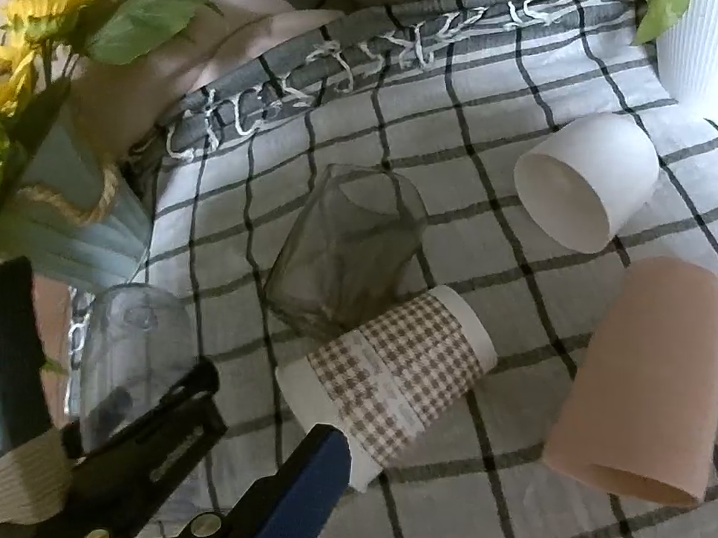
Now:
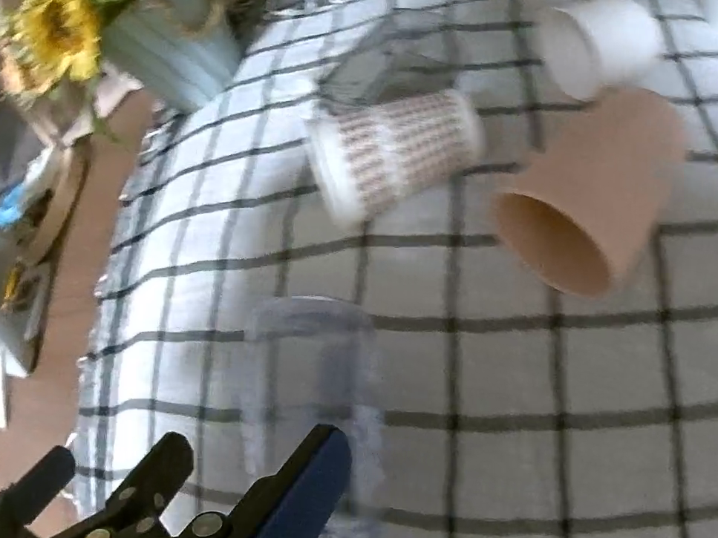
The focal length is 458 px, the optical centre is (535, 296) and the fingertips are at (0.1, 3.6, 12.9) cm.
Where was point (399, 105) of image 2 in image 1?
[382, 328]
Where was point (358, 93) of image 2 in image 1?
[308, 281]
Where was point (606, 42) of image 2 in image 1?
[606, 188]
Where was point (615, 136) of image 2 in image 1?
[668, 346]
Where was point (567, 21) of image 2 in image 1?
[554, 166]
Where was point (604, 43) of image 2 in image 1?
[603, 191]
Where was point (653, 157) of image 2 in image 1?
[708, 352]
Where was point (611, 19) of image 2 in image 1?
[608, 157]
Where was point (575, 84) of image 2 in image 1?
[571, 234]
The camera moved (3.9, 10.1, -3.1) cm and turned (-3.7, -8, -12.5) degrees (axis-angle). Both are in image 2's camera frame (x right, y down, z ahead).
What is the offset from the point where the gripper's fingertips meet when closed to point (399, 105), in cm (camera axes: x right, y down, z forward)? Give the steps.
Same point in image 1: (382, 328)
Lens distortion: too large to triangulate
Depth by eye ≈ 23.4 cm
Right of the camera ≈ -7.7 cm
Down from the camera ≈ -10.8 cm
From the fingertips = (right, down, depth) - fingertips = (-7.7, -10.8, 23.4) - (0.1, 3.6, 12.9) = (-7.8, -14.4, 10.5) cm
Between the fingers? no
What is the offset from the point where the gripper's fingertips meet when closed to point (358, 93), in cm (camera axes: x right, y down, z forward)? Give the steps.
Same point in image 1: (308, 281)
Lens distortion: too large to triangulate
Depth by eye ≈ 25.5 cm
Right of the camera ≈ -11.3 cm
Down from the camera ≈ -12.9 cm
From the fingertips = (right, down, depth) - fingertips = (-11.3, -12.9, 25.5) - (0.1, 3.6, 12.9) = (-11.4, -16.5, 12.6) cm
Between the fingers? no
